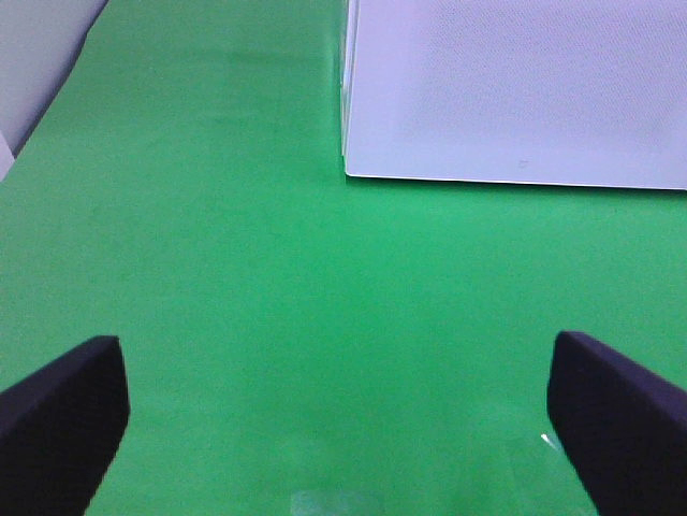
Operator: Distance from point (449, 22) to point (306, 196)? Use centimetres.
Robot: 19.7
Operator: Which is farther out, point (151, 137) or point (300, 288)?
Robot: point (151, 137)
Operator: Camera-to-point (546, 168) range? Use centimetres.
Robot: 53.3
Operator: How far is point (86, 282) from me, looking through this camera? Use centimetres.
Robot: 43.6
Operator: Is point (449, 22) located more distant from the camera compared to point (245, 204)? Return a boolean.
Robot: False
Operator: What's the depth to point (306, 196)? Use centimetres.
Robot: 50.8
